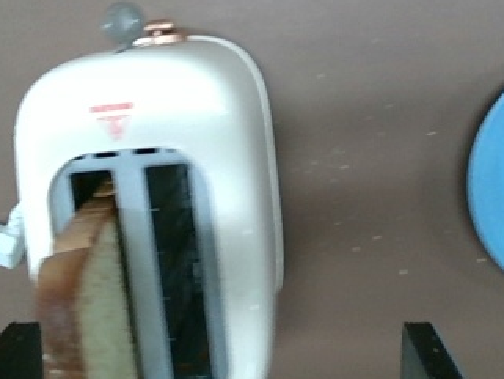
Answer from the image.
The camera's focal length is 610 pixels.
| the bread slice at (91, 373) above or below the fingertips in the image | Below. |
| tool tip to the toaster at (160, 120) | 16.9 cm. |
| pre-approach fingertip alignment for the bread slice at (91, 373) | 6.8 cm left, then 7.1 cm down. |
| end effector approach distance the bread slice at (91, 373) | 10.7 cm. |
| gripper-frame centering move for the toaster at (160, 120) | 4.3 cm left, then 4.0 cm up. |
